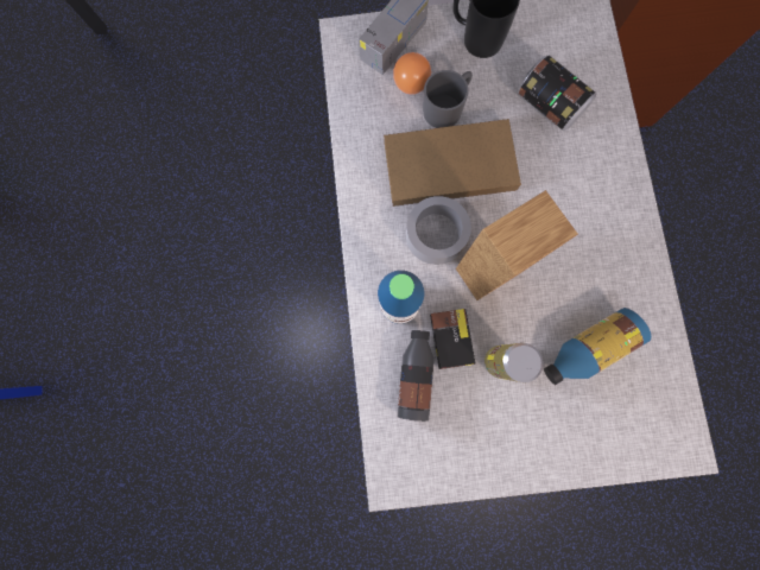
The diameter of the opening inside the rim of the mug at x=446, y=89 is 6.7 cm.
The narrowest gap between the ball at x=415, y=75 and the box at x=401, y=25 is 2.2 cm.
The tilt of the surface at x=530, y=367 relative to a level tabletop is 0 degrees.
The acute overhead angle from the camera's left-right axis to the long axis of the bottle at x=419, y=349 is 84 degrees.
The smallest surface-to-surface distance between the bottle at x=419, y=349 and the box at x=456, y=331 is 0.7 cm.
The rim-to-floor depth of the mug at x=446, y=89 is 6.1 cm.
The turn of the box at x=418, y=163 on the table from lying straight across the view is 7 degrees.
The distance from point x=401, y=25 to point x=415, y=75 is 10.1 cm.
